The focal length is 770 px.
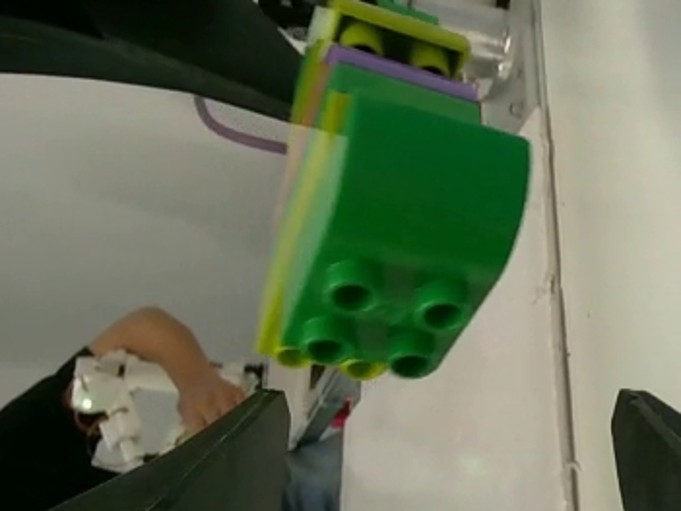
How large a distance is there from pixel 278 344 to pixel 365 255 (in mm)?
34

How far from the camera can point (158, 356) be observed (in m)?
1.166

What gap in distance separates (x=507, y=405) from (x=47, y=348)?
1.886 m

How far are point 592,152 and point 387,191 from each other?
31.4 centimetres

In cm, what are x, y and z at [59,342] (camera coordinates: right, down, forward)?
(-71.5, 22.9, 208.6)

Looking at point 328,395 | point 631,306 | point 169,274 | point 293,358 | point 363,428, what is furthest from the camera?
point 169,274

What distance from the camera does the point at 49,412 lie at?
3.798 feet

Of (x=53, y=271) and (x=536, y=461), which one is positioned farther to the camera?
(x=53, y=271)

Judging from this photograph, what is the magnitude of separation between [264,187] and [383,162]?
4.478 ft

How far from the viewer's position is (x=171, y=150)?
1391mm

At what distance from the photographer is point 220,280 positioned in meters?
1.786

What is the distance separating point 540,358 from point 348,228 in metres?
0.327

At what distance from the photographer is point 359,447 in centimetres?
86.8

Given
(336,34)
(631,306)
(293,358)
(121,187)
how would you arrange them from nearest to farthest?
(293,358) < (336,34) < (631,306) < (121,187)

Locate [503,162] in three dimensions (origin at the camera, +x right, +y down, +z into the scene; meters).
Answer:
(0.026, -0.015, 0.122)

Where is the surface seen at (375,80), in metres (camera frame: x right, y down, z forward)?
(0.007, -0.034, 0.154)

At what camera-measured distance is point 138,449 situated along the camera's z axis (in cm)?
110.2

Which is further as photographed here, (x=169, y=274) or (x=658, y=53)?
(x=169, y=274)

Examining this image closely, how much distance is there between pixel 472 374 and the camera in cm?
52.6

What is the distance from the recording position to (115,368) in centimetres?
116.1

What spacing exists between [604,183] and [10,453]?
1026 mm

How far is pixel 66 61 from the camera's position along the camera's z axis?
9.00 inches

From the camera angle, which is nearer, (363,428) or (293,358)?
(293,358)
